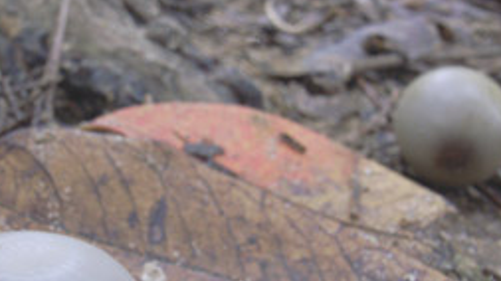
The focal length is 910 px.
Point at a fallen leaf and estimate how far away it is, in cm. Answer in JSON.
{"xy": [286, 159], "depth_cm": 19.2}
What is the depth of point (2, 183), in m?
0.16
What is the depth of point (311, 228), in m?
0.17
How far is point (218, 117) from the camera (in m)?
0.20
